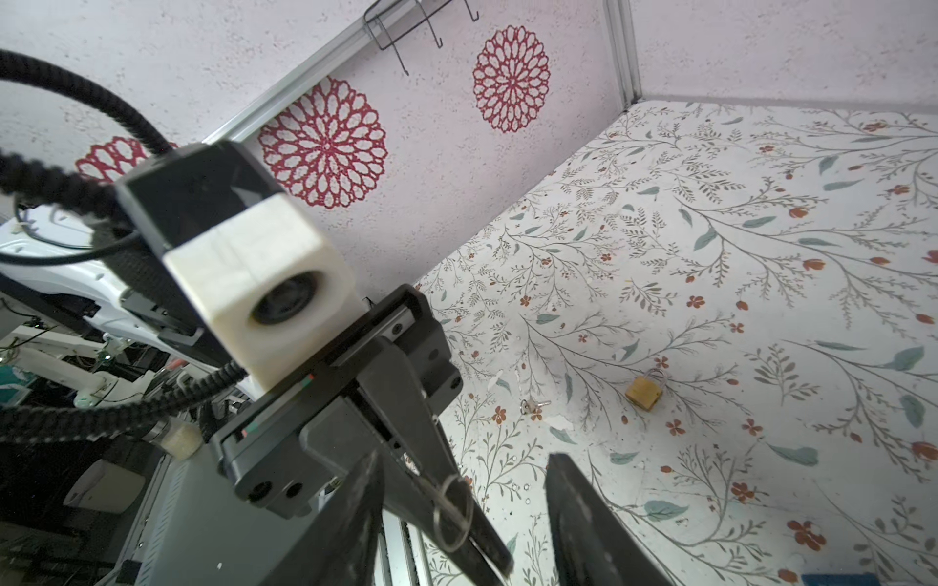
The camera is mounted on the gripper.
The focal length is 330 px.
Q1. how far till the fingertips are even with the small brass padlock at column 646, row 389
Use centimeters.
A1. About 17.9 cm, forward only.

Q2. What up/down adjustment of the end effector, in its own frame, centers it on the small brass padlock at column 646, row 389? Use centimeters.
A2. You'd move 14.1 cm down.

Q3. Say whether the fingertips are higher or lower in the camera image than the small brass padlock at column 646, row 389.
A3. In the camera image, the fingertips appear lower than the small brass padlock at column 646, row 389.

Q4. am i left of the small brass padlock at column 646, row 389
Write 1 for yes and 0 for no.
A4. 1

